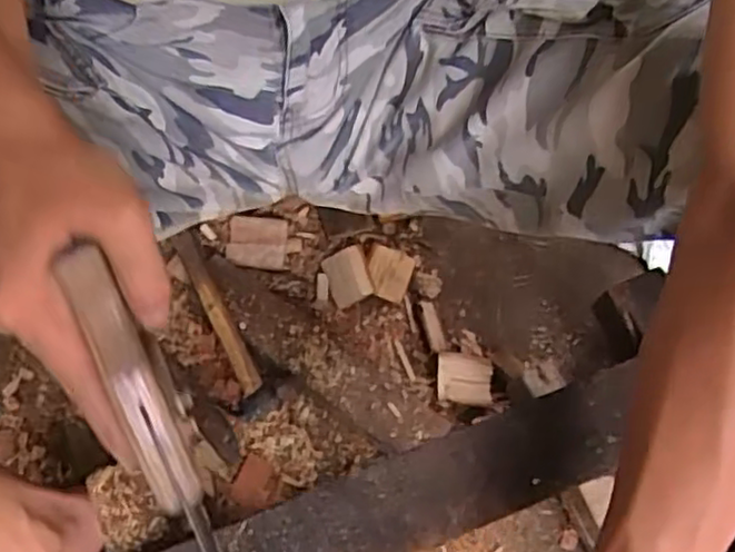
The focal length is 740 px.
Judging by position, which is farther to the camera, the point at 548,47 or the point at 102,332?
the point at 548,47

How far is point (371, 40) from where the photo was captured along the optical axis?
0.484 metres

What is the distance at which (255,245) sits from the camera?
86.4 cm

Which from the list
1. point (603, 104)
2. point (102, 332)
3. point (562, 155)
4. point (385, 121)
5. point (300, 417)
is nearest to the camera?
point (102, 332)

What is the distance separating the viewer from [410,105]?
1.641 feet

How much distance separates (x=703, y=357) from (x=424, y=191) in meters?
0.260

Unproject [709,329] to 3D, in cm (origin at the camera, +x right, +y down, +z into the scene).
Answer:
(14.3, 2.3, 31.2)

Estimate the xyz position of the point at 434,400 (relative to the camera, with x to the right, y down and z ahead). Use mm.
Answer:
(74, 139, 827)

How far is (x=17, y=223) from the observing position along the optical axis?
0.295 meters

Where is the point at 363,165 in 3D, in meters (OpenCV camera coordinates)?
(-0.003, -0.083, 0.554)

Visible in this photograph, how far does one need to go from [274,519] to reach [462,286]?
1.694 ft

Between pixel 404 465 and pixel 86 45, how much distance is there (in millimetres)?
343

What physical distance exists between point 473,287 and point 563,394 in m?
0.442

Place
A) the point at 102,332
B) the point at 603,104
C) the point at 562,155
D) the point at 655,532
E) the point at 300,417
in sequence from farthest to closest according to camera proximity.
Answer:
the point at 300,417
the point at 562,155
the point at 603,104
the point at 655,532
the point at 102,332

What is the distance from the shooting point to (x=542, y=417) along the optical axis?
0.470 metres

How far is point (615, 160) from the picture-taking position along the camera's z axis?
16.97 inches

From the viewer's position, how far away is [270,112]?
48.8 centimetres

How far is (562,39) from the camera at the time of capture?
0.422 meters

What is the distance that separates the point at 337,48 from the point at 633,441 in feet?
0.938

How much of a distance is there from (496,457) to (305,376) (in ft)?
1.203

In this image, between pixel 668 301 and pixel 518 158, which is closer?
pixel 668 301

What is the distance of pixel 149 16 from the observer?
0.447 m

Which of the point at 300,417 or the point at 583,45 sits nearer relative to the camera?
the point at 583,45
